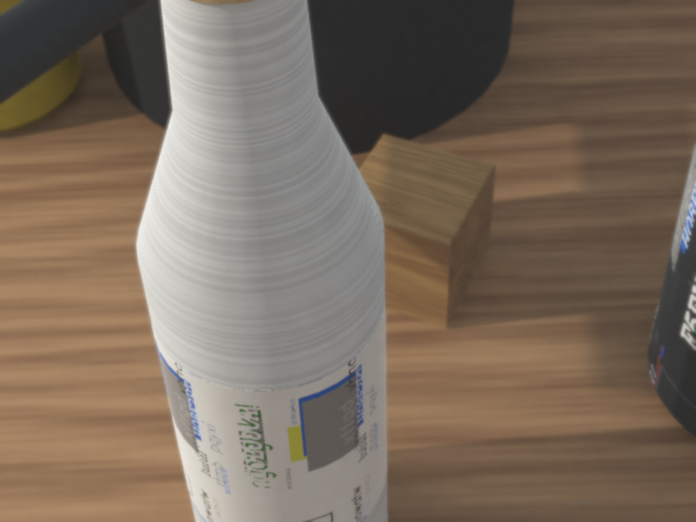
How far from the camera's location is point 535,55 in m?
0.567

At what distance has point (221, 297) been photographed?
27.2 cm

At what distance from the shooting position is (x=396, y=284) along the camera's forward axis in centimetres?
44.8

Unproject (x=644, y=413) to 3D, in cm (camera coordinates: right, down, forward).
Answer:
(10.3, 5.3, 42.4)

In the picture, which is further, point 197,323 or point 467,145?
point 467,145

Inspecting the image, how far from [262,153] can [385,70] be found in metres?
0.246

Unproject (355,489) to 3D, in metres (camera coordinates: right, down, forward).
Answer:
(0.002, 0.063, 0.336)

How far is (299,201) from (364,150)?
0.855 ft

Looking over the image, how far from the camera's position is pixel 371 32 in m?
0.477

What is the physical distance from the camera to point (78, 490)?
1.341 ft

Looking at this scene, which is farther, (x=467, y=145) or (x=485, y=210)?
(x=467, y=145)

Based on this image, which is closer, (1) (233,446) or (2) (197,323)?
(2) (197,323)

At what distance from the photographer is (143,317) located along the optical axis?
1.515ft

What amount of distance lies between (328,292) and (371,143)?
0.825 ft

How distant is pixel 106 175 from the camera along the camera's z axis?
20.39 inches

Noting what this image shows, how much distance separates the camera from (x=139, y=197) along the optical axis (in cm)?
50.8
